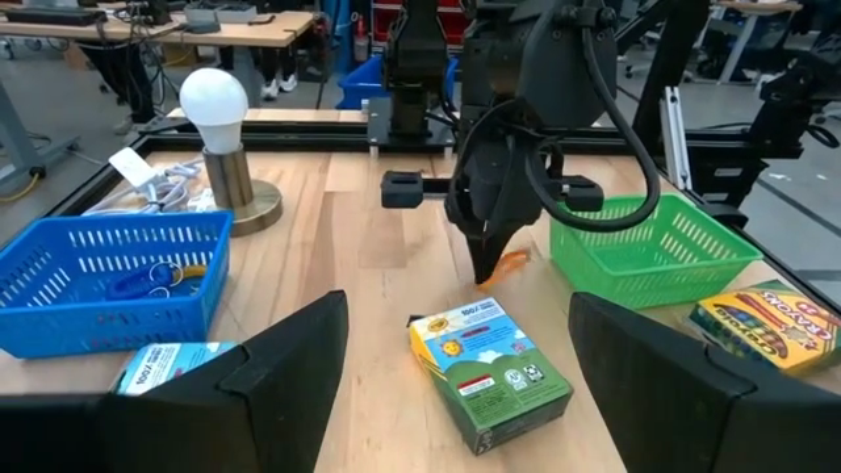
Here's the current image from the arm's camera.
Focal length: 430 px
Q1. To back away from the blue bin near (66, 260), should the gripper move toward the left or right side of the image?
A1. right

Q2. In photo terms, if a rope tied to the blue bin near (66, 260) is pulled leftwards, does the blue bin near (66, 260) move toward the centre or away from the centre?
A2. away from the centre

